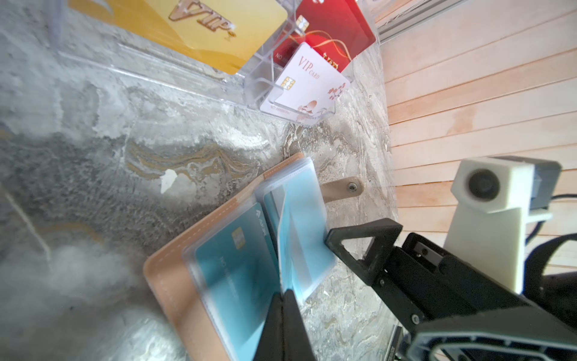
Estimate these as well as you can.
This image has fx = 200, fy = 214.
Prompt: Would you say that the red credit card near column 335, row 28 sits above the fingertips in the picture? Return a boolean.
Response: true

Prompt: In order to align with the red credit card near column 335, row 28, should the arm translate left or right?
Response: right

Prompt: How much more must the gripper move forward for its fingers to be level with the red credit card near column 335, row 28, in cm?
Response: 12.4 cm

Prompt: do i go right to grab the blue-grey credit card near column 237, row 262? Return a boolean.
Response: false

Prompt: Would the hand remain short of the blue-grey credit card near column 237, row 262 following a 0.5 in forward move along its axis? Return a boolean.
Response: true

